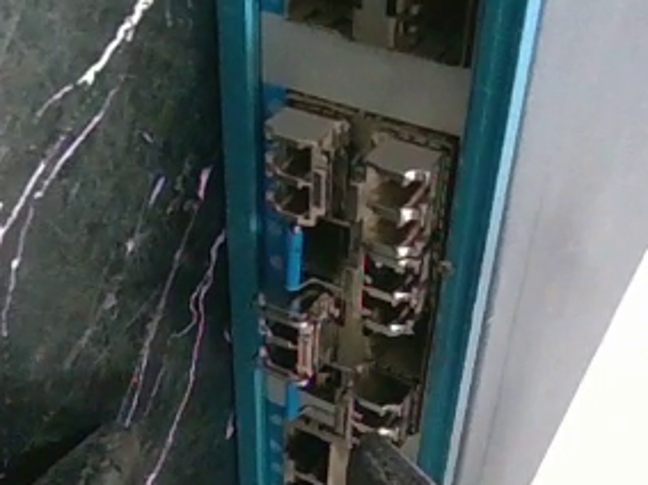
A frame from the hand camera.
Less than 8 inches from the camera: is that where point (312, 268) is? Write 1 for yes and 0 for no.
1
What's the distance to point (209, 433) from the camera position in inches? Leave out the unit.
7.0
Which one is more in the foreground, point (298, 474) or point (367, 280)?
point (367, 280)
Point (367, 280) and point (342, 8): distance in inches? Leave out the unit.
1.5
